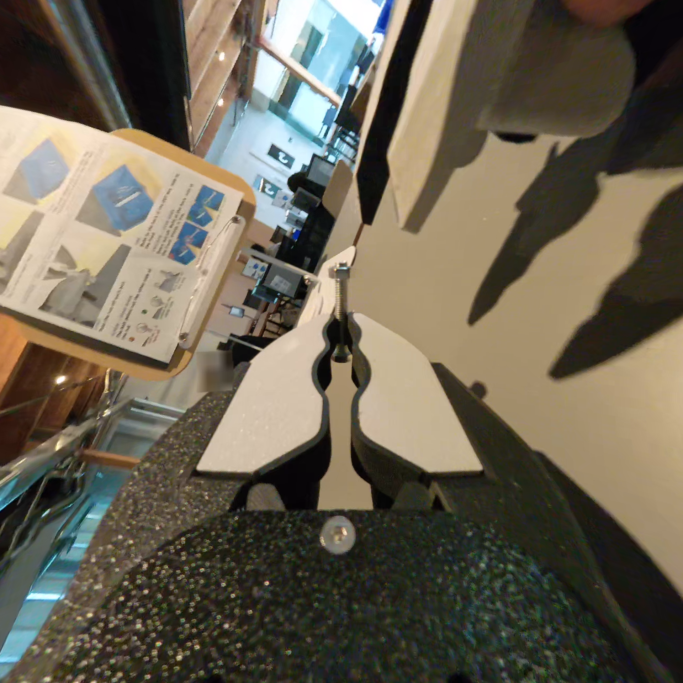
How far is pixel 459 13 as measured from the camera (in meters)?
0.062

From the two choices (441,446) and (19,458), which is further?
(19,458)

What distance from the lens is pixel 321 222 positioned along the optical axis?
101.22 inches

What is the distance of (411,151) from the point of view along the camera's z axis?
0.262 ft

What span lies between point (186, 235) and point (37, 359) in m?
5.560

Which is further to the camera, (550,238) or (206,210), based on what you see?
(206,210)

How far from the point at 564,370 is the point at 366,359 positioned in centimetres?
8.3

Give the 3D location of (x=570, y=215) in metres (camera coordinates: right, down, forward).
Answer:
(0.111, -0.061, 0.139)

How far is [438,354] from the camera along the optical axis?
0.593ft

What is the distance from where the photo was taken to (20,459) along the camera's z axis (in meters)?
3.691

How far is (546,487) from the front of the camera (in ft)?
0.203

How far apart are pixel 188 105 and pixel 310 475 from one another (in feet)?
21.156

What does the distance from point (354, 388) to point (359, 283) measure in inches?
5.62

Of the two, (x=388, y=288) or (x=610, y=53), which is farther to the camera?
(x=388, y=288)

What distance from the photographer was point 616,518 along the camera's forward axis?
87 mm

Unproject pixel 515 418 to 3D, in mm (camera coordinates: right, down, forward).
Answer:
(76, 34, 124)

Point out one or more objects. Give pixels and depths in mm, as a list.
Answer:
- instruction sheet (122, 240): 410 mm
- nut (342, 271): 116 mm

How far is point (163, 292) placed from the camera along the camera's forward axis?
1.369 feet
